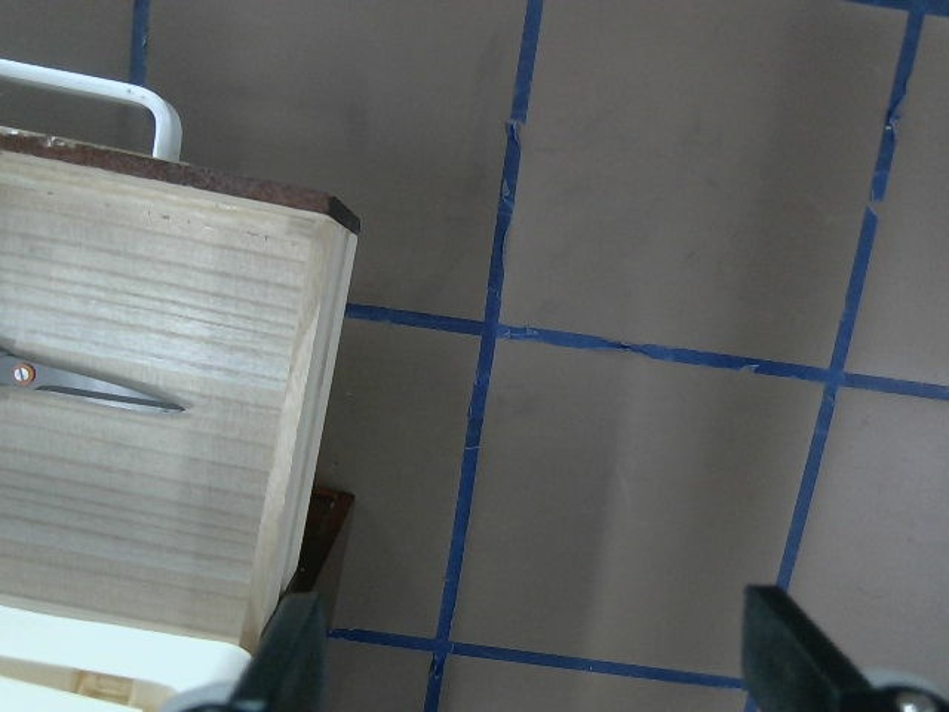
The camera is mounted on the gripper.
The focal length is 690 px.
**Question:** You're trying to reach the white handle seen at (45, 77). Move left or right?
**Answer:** left

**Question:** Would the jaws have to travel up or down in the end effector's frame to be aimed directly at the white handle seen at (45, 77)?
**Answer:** up

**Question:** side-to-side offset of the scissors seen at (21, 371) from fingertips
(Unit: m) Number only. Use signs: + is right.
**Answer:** -0.244

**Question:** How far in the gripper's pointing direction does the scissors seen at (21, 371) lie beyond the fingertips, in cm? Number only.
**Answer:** 19.2

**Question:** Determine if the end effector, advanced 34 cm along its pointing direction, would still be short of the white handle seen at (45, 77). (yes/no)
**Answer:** no

